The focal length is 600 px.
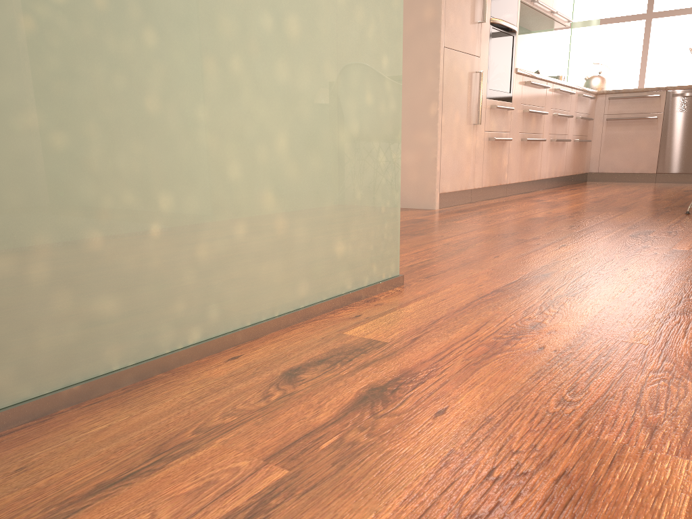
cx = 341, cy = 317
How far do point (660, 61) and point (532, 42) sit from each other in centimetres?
511

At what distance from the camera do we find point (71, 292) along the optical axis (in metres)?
0.84

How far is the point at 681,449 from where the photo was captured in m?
0.72

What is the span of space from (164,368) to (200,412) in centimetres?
19

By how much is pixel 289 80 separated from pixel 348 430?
71 cm

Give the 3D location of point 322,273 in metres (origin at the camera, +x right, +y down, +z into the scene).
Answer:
(-0.04, -0.10, 1.31)

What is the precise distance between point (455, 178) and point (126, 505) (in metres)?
3.40

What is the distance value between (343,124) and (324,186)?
15 cm

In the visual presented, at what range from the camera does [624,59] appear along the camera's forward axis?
10286 mm

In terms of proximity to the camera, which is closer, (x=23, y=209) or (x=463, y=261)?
(x=23, y=209)

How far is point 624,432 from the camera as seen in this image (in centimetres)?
76

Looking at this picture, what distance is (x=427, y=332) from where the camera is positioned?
118 cm

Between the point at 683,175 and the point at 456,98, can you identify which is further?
the point at 683,175

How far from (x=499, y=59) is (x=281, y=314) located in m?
3.47

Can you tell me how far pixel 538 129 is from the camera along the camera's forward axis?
4818 millimetres

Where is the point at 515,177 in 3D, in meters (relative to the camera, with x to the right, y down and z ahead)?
(1.33, -1.07, 4.56)

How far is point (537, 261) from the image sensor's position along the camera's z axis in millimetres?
1910

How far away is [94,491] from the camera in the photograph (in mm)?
640

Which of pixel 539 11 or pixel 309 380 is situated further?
pixel 539 11

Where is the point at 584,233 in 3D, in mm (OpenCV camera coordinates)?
(1021, -353, 2511)

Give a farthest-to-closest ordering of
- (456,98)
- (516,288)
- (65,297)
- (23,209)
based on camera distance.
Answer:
(456,98) → (516,288) → (65,297) → (23,209)

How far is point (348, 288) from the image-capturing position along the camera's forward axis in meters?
1.40

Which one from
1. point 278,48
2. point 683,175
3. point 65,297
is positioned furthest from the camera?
point 683,175
